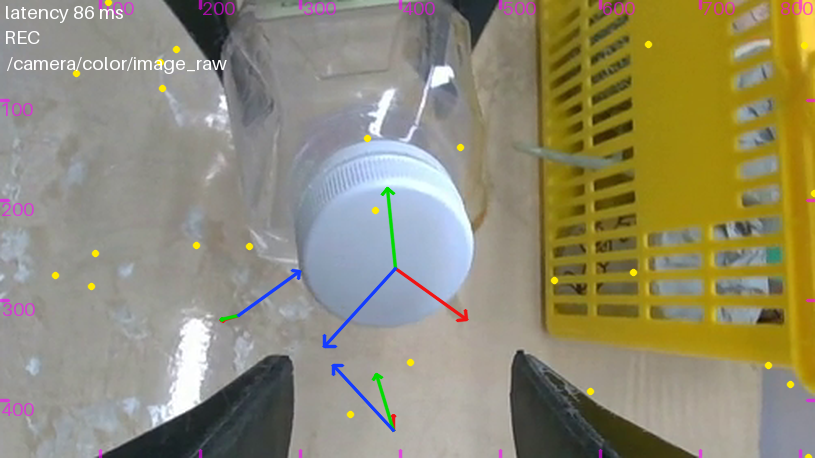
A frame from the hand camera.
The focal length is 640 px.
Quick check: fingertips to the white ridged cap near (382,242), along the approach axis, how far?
0.7 inches
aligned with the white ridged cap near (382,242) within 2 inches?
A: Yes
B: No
A
